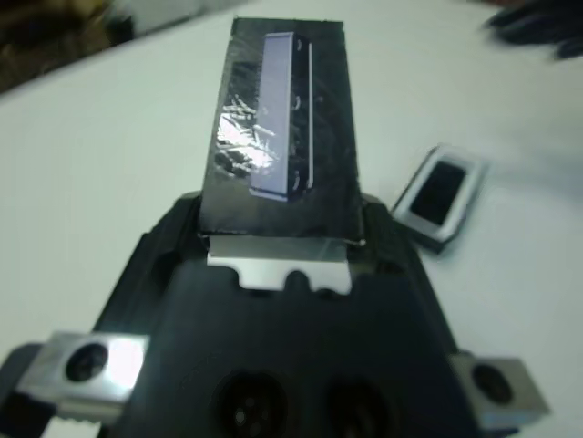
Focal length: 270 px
[request] Could you tell me whether the box at <282, 175> would fit into a gap 3 centimeters wide? Reply YES or NO.
[reply] NO.
[request] depth of the box at <282, 175>
I need it in cm.
[reply] I'd say 9.3 centimeters.
